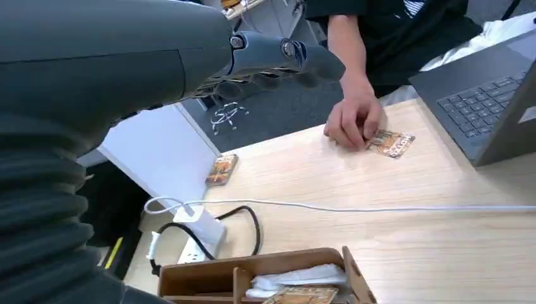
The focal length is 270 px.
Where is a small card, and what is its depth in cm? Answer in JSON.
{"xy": [392, 144], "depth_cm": 41.9}
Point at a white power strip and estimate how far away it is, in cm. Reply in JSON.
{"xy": [192, 254], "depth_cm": 41.9}
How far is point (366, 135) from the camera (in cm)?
43.9
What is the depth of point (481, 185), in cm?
31.1
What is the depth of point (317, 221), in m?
0.38
